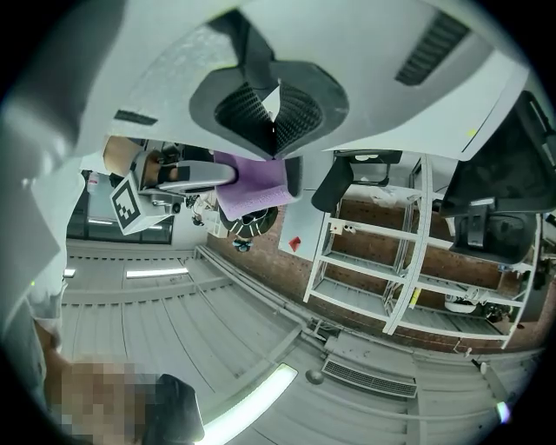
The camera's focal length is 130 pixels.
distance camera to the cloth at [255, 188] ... 0.16 metres
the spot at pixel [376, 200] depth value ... 1.35 metres
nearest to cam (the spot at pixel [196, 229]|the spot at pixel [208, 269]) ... The spot at pixel [208, 269]
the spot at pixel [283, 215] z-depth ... 2.61 metres
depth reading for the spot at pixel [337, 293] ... 1.46 metres
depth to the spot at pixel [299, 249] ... 1.64 metres
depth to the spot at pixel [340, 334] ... 1.55 metres
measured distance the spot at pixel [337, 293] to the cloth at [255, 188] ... 1.78 metres
